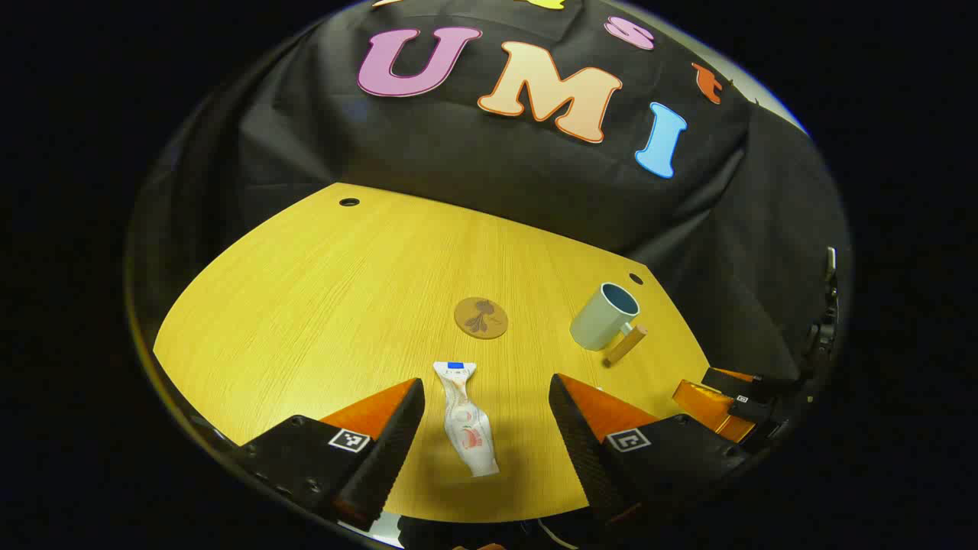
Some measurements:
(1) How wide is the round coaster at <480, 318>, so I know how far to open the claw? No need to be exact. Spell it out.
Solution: eight centimetres
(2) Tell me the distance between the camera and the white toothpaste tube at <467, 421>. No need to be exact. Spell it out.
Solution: twenty centimetres
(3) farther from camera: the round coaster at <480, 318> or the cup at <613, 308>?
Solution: the round coaster
